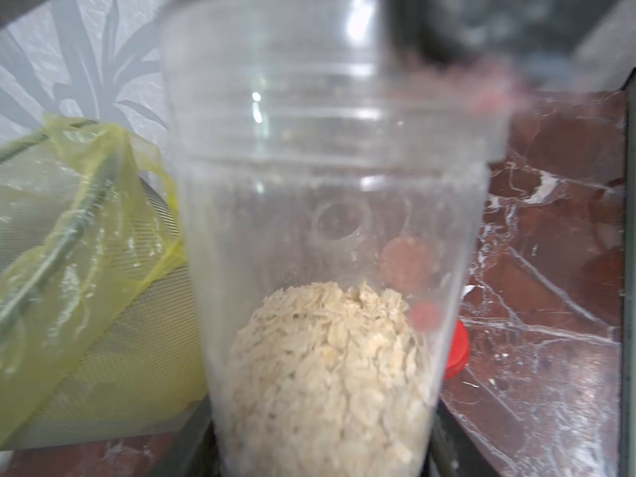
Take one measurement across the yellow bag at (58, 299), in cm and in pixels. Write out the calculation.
Real size ≈ 27.4 cm
Endpoints: (34, 134), (79, 440)
Size in pixels = √((79 - 34)² + (440 - 134)²) = 309 px
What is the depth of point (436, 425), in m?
0.07
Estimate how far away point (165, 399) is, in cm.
26.3
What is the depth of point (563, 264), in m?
0.34
